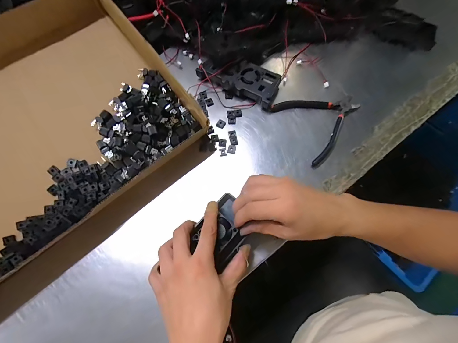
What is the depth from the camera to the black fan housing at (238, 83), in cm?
39.7
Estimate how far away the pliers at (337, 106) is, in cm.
37.1
